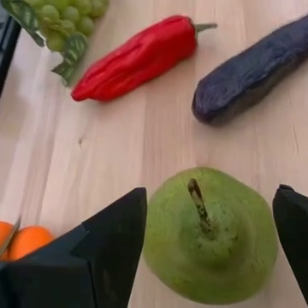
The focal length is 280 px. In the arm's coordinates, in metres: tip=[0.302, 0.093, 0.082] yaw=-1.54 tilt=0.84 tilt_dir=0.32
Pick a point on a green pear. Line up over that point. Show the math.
Green pear: pixel (207, 226)
Spot straight below the gripper: (215, 202)
Error right in the image ≈ -0.002 m
Error up in the image ≈ -0.011 m
Image right, in the arm's axes = (cos(yaw), sin(yaw)) = (cos(-1.54), sin(-1.54)) = (0.031, -1.000)
Image up, in the arm's axes = (-sin(yaw), cos(yaw)) = (1.000, 0.031)
Move = error right × image right + error up × image up = -0.002 × (0.031, -1.000) + (-0.011) × (1.000, 0.031) = (-0.011, 0.002) m
Target = tip + move = (0.302, 0.093) + (-0.011, 0.002) = (0.291, 0.095) m
Length of the move = √((-0.011)² + 0.002²) = 0.011 m
Lined up before the move (within 0.02 m)? 0.011 < 0.02, so yes
